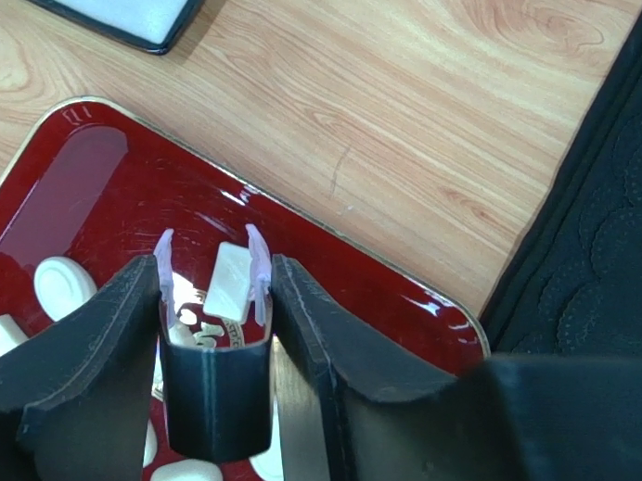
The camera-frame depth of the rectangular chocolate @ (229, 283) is 11 inches.
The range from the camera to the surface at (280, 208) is 11 inches.
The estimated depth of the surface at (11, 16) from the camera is 12 inches.
